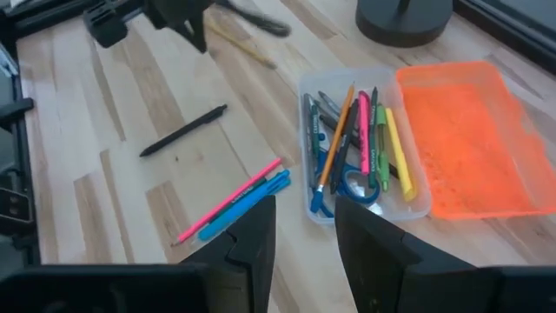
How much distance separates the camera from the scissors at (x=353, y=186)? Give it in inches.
13.6 inches.
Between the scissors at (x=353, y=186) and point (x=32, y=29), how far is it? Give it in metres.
0.705 metres.
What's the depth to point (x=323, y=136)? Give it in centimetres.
37.8 centimetres.
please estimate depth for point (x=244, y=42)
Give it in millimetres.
500 millimetres.
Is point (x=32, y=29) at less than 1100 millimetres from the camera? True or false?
True.
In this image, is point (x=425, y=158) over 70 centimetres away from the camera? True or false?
False.
